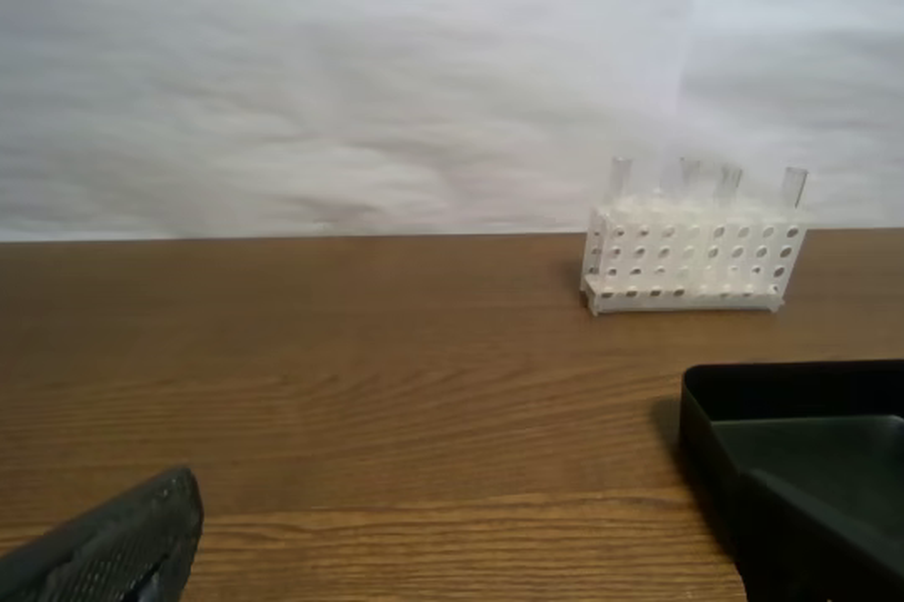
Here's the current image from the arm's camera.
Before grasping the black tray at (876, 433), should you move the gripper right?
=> yes
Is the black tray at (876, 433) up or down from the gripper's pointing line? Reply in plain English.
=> In the gripper's frame, the vertical direction toward the black tray at (876, 433) is down.
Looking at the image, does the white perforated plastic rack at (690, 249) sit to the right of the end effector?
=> yes
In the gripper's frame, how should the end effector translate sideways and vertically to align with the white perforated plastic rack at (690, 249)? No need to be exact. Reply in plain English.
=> The alignment correction needed for the white perforated plastic rack at (690, 249) in the gripper's frame is 7in to the right and 4in down.
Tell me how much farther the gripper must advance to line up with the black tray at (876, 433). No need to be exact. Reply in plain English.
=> Projected onto the approach axis, the distance from the fingertips to the black tray at (876, 433) comes to 9in.
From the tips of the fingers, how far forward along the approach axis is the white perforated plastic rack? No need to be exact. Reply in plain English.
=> Counting only the direction the gripper points, the white perforated plastic rack is ahead of the jaw tips by 15in.
